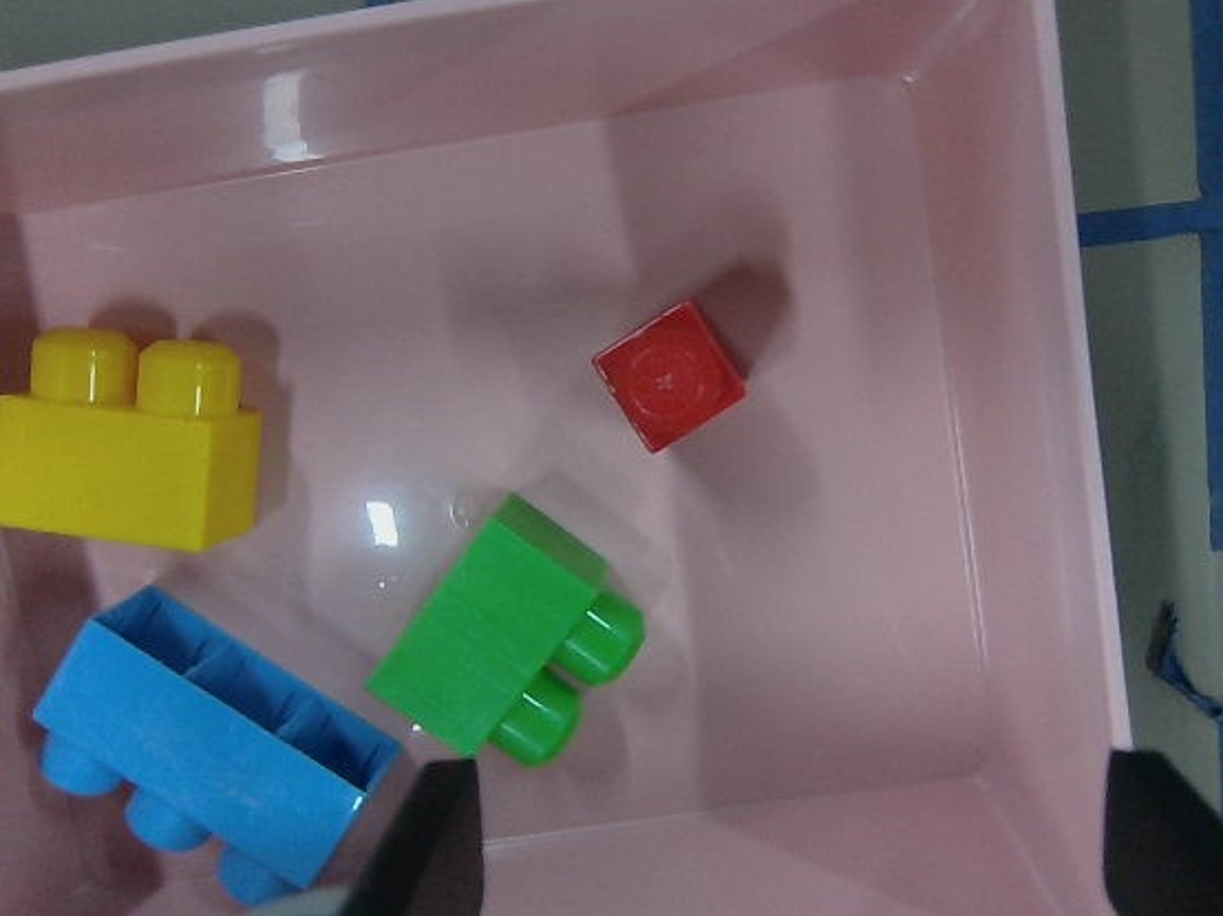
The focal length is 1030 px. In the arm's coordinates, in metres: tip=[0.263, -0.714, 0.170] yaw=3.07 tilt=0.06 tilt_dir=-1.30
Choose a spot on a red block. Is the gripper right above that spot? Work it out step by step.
Red block: pixel (670, 374)
Going straight down, the gripper lands at: (761, 565)
Error right in the picture ≈ -0.025 m
Error up in the picture ≈ 0.061 m
Picture right, in the arm's axes = (cos(yaw), sin(yaw)) = (cos(3.07), sin(3.07)) = (-0.997, 0.072)
Picture up, in the arm's axes = (-sin(yaw), cos(yaw)) = (-0.072, -0.997)
Move = error right × picture right + error up × picture up = -0.025 × (-0.997, 0.072) + 0.061 × (-0.072, -0.997) = (0.021, -0.063) m
Target = tip + move = (0.263, -0.714) + (0.021, -0.063) = (0.284, -0.777) m
Length of the move = √(0.021² + (-0.063)²) = 0.066 m
Lined up (within 0.02 m)? 0.066 ≥ 0.02, so no
